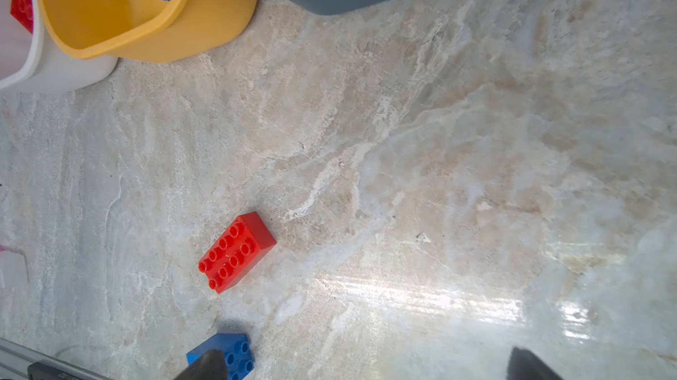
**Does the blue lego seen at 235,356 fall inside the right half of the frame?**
no

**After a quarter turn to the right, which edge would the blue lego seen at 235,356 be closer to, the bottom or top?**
top

